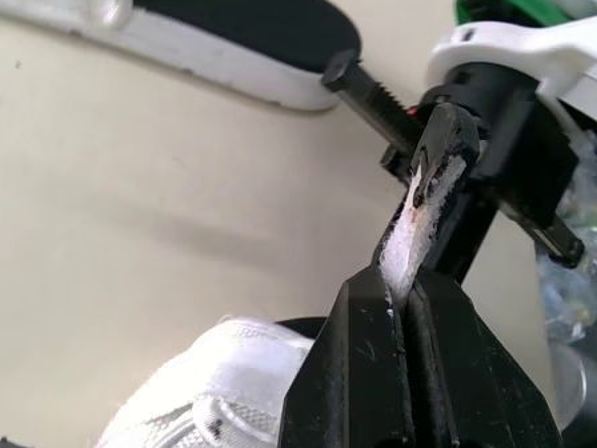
[request] Along the viewing direction, how far away is the spot seen at column 413, row 230? Tell me briefly.
[reply] About 3.2 inches.
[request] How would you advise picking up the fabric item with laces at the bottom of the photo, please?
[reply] Gently, without snagging the laces
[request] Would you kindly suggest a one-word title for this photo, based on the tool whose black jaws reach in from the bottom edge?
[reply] Gripper
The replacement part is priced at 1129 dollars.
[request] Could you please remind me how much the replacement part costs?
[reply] The replacement part costs 1129 dollars.
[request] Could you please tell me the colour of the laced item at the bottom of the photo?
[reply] White
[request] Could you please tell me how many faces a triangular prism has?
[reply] Five faces
